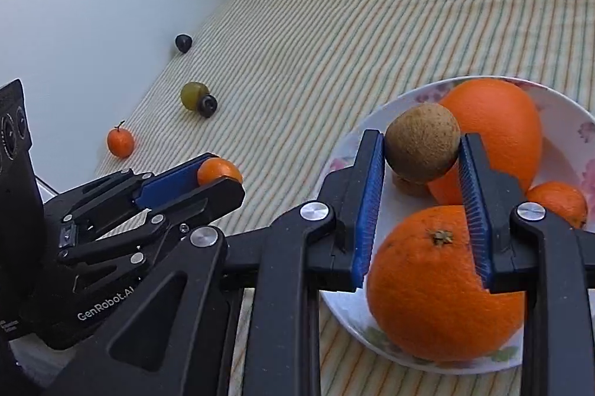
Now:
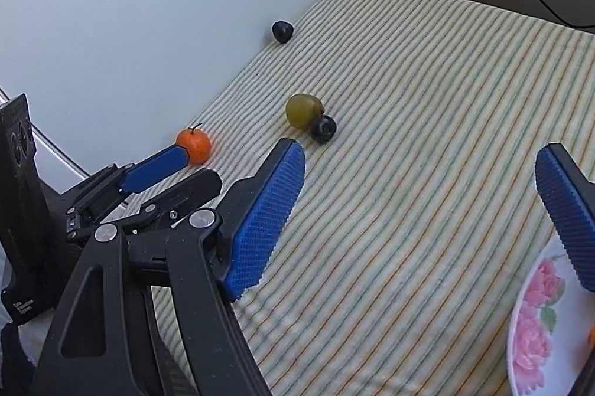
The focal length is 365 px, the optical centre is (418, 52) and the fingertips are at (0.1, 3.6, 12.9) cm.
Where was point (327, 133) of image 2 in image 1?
[209, 108]
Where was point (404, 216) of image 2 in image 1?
[259, 157]
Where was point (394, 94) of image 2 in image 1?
[258, 71]
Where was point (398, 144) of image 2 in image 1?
[258, 107]
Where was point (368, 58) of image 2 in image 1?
[243, 48]
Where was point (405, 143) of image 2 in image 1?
[263, 104]
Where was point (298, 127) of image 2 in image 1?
[190, 108]
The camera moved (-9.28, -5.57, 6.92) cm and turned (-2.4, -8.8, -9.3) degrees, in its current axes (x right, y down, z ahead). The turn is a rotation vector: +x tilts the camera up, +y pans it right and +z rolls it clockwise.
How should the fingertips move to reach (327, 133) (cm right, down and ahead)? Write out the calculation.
Same point in image 1: (209, 108)
Lens distortion: large, but it mostly cancels out here
With the camera's turn undone = (209, 108) rotated by (2.4, 8.8, 9.3) degrees = (274, 62)
Disparity in y = 62 − 133 = -71 px
Pixels from centre = 62 − 52 = 10 px
Depth = (focal length × move down − pixels from centre × move ahead) ÷ disparity = (365 × (-5.57) − 10 × 6.92) ÷ (-71) = (-2033.05 − 69.2) ÷ (-71) = -2102.25 ÷ (-71) = 29.6 cm
Right of the camera ≈ -7.7 cm
Down from the camera ≈ 6.8 cm
From the fingertips = (right, down, depth) − fingertips = (-7.7, 6.8, 29.6) − (0.1, 3.6, 12.9) = (-7.8, 3.2, 16.7) cm
Between the fingers? no
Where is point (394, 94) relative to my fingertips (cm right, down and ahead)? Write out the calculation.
Same point in image 1: (258, 71)
Lens distortion: too large to triangulate
Depth ≈ 31.9 cm
Right of the camera = (x − centre x) × depth ÷ focal length = (394 − 418) × 31.9 ÷ 365 = -2.1 cm
Down from the camera = (y − centre y) × depth ÷ focal length = (94 − 52) × 31.9 ÷ 365 = 3.7 cm
From the fingertips = (right, down, depth) − fingertips = (-2.1, 3.7, 31.9) − (0.1, 3.6, 12.9) = (-2.2, 0.1, 19.0) cm
Between the fingers? no
